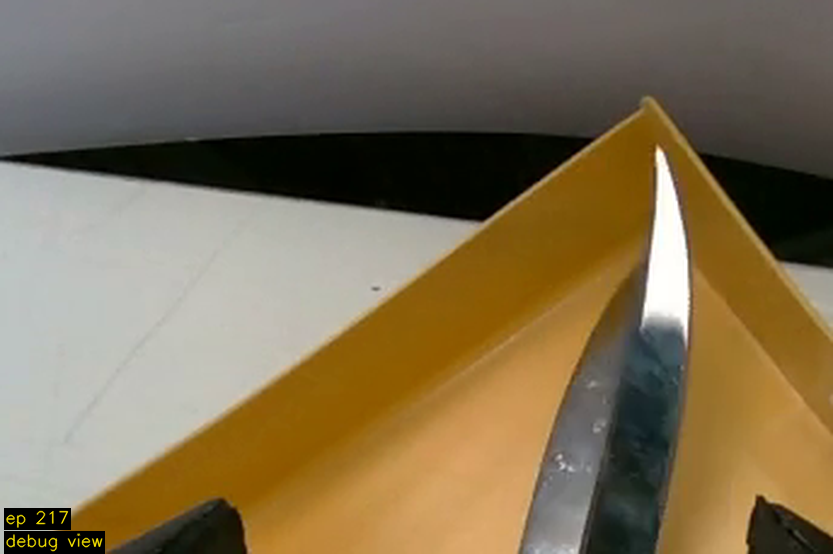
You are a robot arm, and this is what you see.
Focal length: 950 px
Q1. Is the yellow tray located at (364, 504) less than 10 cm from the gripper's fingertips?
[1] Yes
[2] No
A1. 2

